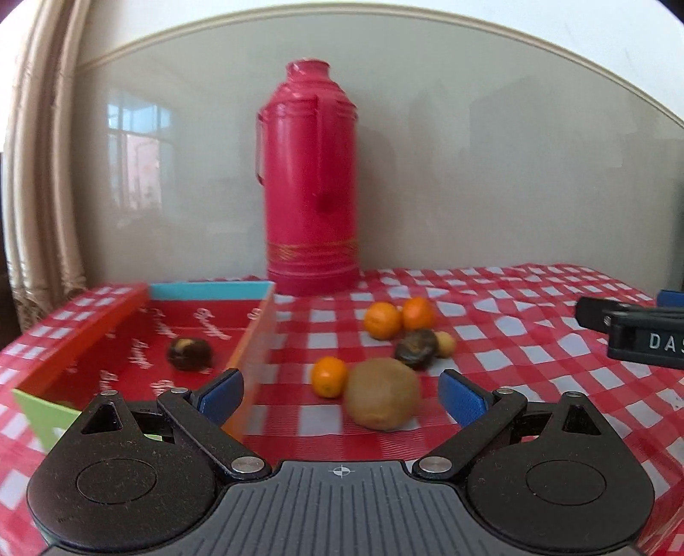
> The kiwi located at (383, 391) width?
A) 7.4cm B) 4.7cm
B
> between the box and the kiwi located at (383, 391) which is further from camera
A) the kiwi B) the box
B
> How far do you reckon the box located at (110, 338) is from the small orange located at (328, 373)?
A) 39.4cm B) 20.8cm
B
> How much is the distance from the dark fruit located at (188, 354) to the kiwi located at (383, 391)?
A) 32.5cm B) 138.1cm C) 67.0cm D) 15.8cm
D
> How much distance separates the camera from the dark fruit located at (188, 354)?
A) 44.1cm B) 23.5cm
B
